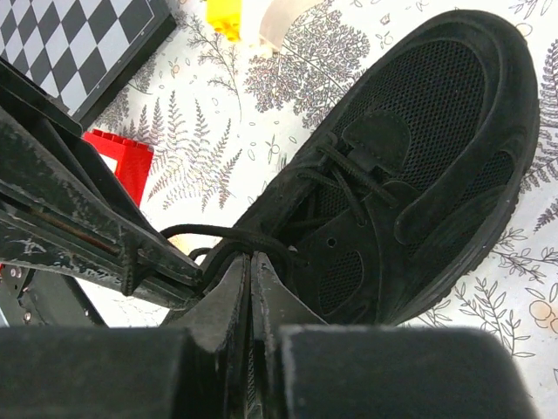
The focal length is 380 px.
Range to the point at x=157, y=283?
A) 12 centimeters
B) 20 centimeters
Answer:
A) 12 centimeters
The point at x=540, y=142 is how far from the camera?
A) 20 centimeters
B) 12 centimeters
C) 7 centimeters
D) 4 centimeters
Answer:
A) 20 centimeters
Can you tell how far the point at x=320, y=60 is from the camera?
A) 26 centimeters
B) 14 centimeters
Answer:
A) 26 centimeters
